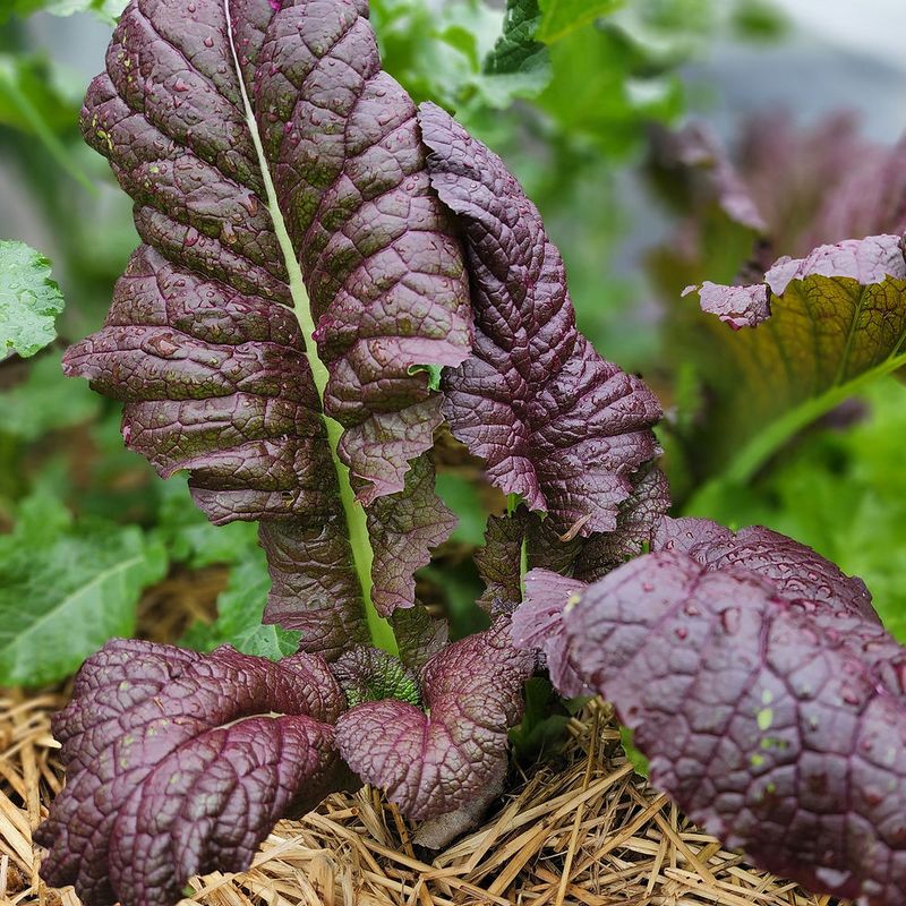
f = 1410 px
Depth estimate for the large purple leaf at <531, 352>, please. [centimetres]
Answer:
49.9 cm.
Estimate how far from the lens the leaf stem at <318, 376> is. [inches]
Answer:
20.2 in.
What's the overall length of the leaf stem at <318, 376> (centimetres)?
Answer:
25.4 cm.
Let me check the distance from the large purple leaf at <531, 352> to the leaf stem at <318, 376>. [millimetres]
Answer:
79 mm.
